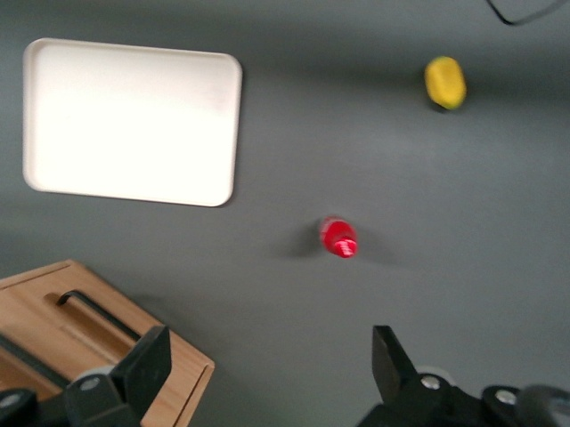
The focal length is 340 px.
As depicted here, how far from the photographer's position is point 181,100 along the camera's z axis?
61.7cm

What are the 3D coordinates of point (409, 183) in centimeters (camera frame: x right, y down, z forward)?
(22.0, -5.5, 62.8)

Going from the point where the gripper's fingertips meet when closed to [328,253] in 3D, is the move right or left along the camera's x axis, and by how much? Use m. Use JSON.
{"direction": "right", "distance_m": 0.082}

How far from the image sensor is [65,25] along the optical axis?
23.94 inches

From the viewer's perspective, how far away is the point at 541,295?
64.4cm

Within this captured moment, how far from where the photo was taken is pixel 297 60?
61.0cm

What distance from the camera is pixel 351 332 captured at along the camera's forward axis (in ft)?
2.150

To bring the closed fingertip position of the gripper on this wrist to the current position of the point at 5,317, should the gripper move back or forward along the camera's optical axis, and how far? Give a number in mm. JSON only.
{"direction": "forward", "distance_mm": 291}

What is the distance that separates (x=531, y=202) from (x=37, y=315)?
2.734ft

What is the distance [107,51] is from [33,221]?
347 mm

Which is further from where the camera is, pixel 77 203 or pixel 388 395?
pixel 77 203

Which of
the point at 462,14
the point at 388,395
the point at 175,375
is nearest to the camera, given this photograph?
the point at 388,395

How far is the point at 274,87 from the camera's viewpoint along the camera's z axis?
61.4 cm

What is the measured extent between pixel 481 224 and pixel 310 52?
445mm

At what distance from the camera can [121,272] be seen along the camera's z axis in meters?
0.649

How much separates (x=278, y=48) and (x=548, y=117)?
0.502 m

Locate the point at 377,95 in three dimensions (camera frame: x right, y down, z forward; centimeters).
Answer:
(15.8, -21.3, 61.4)

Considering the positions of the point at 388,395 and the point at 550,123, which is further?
the point at 550,123

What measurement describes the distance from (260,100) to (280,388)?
55.0cm

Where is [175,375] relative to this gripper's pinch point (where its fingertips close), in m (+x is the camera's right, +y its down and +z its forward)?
(-0.177, 0.212, 0.403)

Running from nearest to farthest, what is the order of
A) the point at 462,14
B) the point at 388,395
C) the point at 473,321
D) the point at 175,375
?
1. the point at 388,395
2. the point at 175,375
3. the point at 462,14
4. the point at 473,321

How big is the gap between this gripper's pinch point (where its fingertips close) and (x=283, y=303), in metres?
0.510

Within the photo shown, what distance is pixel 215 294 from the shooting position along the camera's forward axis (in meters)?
0.651

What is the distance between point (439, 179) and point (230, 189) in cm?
38.4

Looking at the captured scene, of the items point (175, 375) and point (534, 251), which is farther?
point (534, 251)

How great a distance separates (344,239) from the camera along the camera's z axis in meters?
0.453

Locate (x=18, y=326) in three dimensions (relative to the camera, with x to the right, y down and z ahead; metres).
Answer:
(-0.354, 0.148, 0.444)
